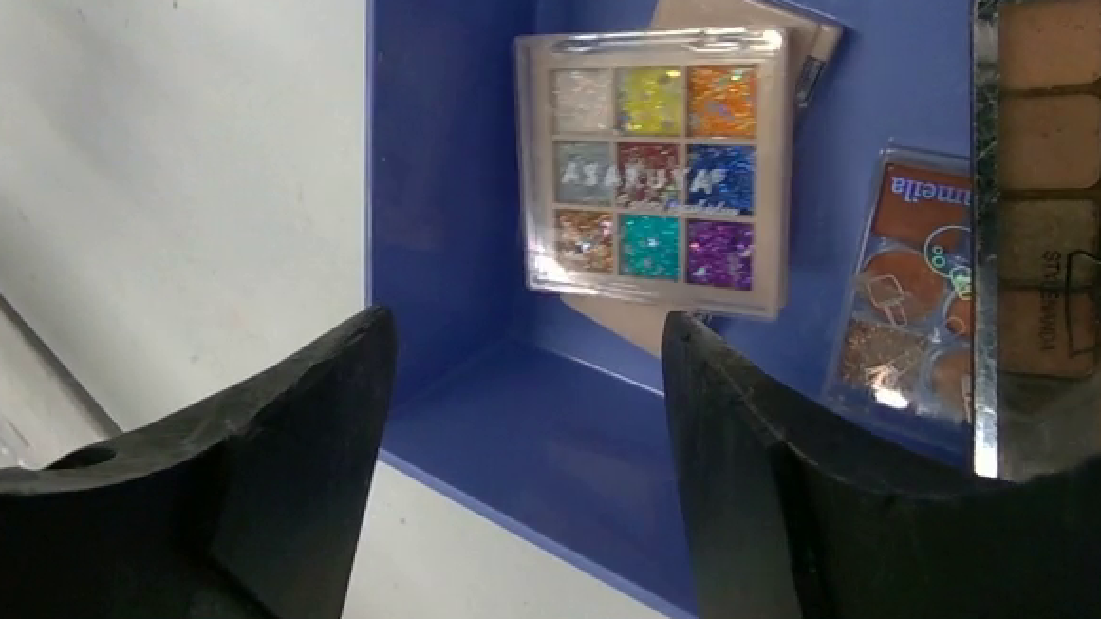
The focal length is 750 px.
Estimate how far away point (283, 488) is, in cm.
9.3
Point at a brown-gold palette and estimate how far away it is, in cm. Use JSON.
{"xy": [1069, 219], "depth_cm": 14.8}
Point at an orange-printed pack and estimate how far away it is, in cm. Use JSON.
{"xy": [906, 266], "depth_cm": 17.8}
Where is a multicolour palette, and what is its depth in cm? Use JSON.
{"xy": [657, 171], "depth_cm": 19.6}
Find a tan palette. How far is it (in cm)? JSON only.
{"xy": [737, 10], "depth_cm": 18.1}
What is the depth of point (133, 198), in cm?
37.4
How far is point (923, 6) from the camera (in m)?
0.168
